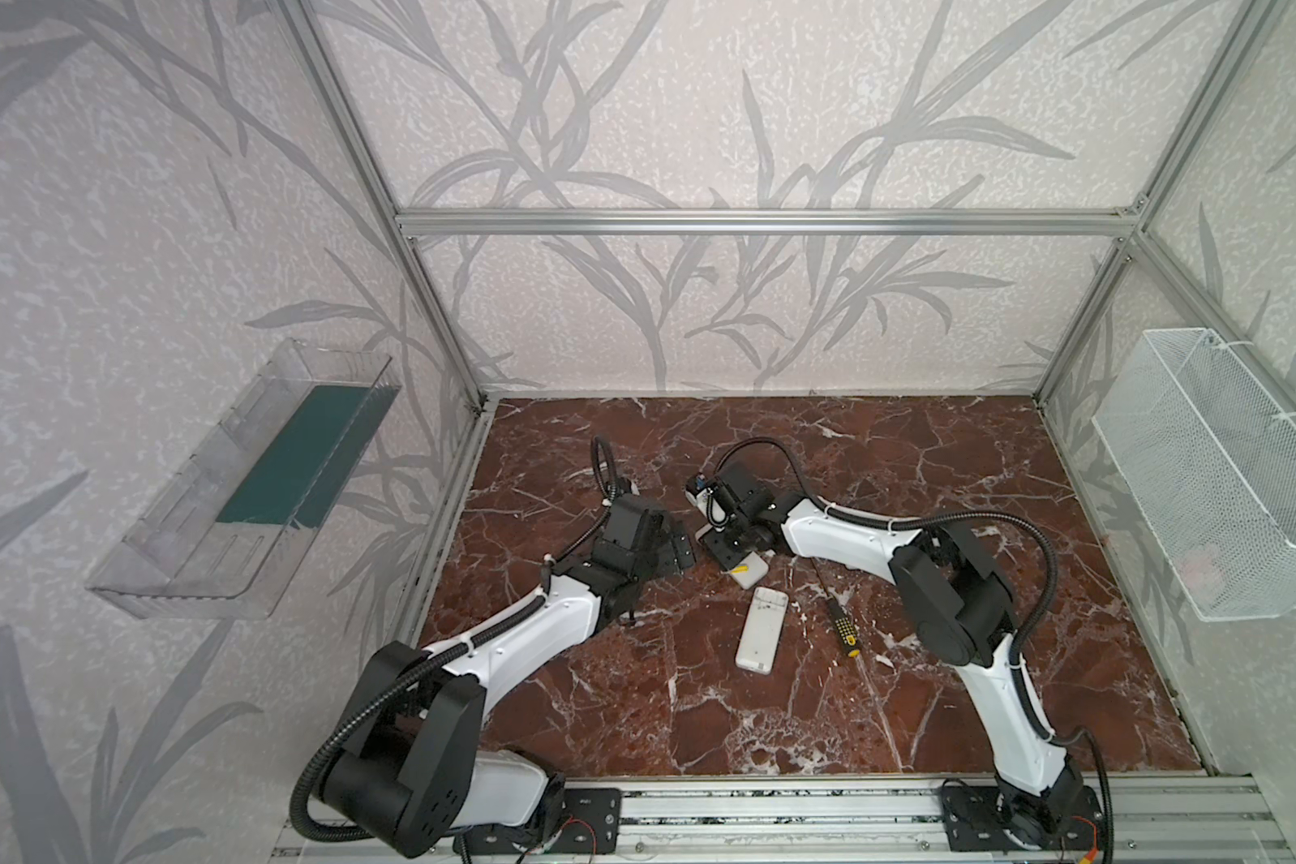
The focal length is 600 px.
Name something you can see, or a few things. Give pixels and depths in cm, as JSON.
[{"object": "black yellow screwdriver", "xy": [848, 634], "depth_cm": 89.5}, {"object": "white remote control", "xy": [764, 626], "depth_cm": 91.9}]
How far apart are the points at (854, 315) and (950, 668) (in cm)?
64.7
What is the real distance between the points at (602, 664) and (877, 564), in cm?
48.1
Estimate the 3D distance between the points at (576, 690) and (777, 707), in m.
0.293
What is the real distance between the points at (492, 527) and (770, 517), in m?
0.567
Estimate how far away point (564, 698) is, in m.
0.859
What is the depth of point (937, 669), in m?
0.887
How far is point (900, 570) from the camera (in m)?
0.567
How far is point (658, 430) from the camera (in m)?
1.197
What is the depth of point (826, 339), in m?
1.198
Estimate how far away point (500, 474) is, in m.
1.124
